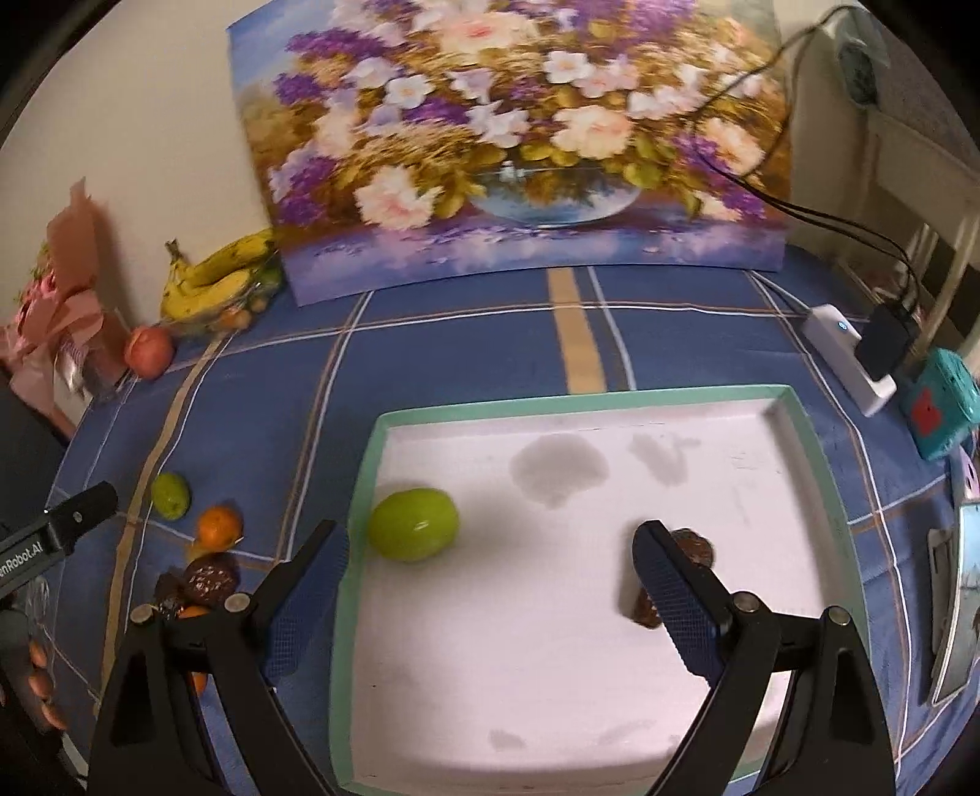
(1) width of the green fruit at x=413, y=523? Give it in mm.
Solution: 48
(2) I'm wondering how far the flower painting at x=423, y=139 is from the green fruit at x=413, y=523. Give it in mm.
Solution: 329
(3) Who is nearer to the camera, the green fruit at x=413, y=523 or the flower painting?
Solution: green fruit
